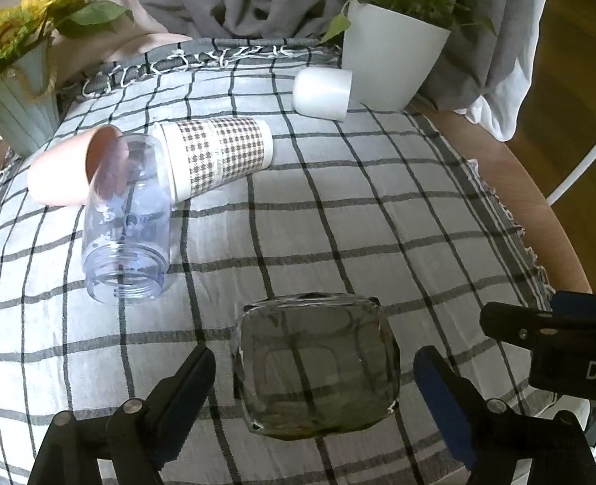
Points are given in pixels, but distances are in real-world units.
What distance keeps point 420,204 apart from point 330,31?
24.2cm

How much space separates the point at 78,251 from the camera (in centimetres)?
20.0

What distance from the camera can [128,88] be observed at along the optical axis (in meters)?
0.360

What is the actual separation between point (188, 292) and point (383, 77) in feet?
1.150

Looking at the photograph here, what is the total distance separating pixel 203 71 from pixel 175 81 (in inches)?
1.98

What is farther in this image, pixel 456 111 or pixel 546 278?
pixel 456 111

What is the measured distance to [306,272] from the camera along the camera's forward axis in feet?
0.699

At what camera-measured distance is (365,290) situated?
210 mm

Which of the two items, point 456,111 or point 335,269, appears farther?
point 456,111

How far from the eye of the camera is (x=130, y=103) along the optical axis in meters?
0.337

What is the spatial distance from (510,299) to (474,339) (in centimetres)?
7.4

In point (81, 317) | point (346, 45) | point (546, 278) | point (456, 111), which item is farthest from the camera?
point (456, 111)

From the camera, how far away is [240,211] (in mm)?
239

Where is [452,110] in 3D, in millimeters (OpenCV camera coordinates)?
(280, -255, 426)

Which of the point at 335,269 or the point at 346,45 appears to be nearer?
the point at 335,269

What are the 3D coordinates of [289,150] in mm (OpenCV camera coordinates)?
(-10, -98, 290)

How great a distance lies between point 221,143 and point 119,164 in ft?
0.268

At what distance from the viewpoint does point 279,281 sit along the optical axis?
0.678ft

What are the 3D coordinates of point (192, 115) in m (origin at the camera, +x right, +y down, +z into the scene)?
(-0.136, -0.165, 0.317)

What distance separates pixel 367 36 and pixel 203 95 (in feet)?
0.765

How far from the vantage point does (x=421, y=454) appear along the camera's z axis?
5.61 inches

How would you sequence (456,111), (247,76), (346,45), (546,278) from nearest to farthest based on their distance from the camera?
(546,278) → (346,45) → (247,76) → (456,111)

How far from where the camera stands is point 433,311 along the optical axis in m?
0.205
